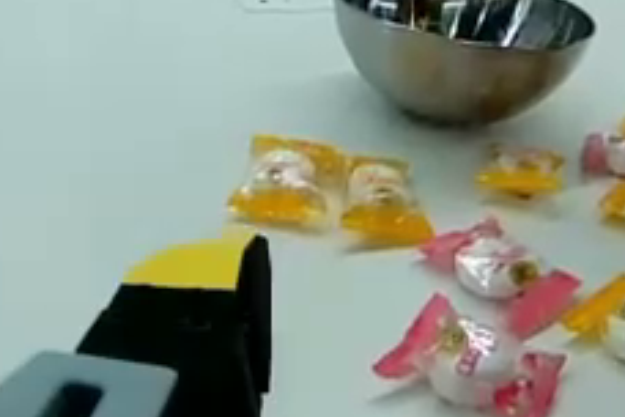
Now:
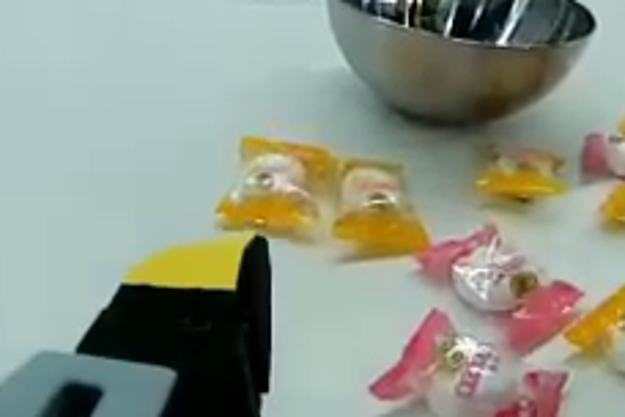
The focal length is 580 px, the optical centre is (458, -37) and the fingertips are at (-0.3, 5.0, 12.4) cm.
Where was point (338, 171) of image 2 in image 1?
[345, 167]
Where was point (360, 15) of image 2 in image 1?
[367, 18]
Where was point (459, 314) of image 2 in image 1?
[460, 300]
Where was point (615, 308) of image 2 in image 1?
[612, 297]
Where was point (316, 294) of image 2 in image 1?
[322, 283]
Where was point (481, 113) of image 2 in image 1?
[483, 114]
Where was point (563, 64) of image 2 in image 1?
[563, 66]
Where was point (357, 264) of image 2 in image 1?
[362, 255]
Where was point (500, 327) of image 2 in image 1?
[500, 313]
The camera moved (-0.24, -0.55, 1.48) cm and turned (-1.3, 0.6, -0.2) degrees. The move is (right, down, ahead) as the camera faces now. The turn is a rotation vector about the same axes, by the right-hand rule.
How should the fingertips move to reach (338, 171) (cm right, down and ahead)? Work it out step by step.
Match in image 1: (345, 167)
Lens distortion: large, but it has little effect on this depth
Without the rotation = (345, 167) rotated by (1.3, -0.6, 0.2) degrees = (339, 152)
Disparity in y = 152 - 171 = -19 px
Pixels from centre = 152 - (-37) = 189 px
Depth = (focal length · move down - pixels from centre · move ahead) / disparity = (580 · (-0.55) - 189 · 1.48) / (-19) = (-319 - 279.72) / (-19) = -598.72 / (-19) = 31.5 cm
Right of the camera ≈ -6.9 cm
Down from the camera ≈ 12.0 cm
From the fingertips = (right, down, depth) - fingertips = (-6.9, 12.0, 31.5) - (-0.3, 5.0, 12.4) = (-6.6, 7.0, 19.1) cm
Is that point where the fingertips would close? no
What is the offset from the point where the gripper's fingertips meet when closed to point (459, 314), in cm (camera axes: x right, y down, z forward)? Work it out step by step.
Match in image 1: (460, 300)
Lens distortion: too large to triangulate
Depth by eye ≈ 22.7 cm
Right of the camera ≈ 0.0 cm
Down from the camera ≈ 15.8 cm
From the fingertips = (right, down, depth) - fingertips = (0.0, 15.8, 22.7) - (-0.3, 5.0, 12.4) = (0.3, 10.8, 10.3) cm
Is that point where the fingertips would close? no
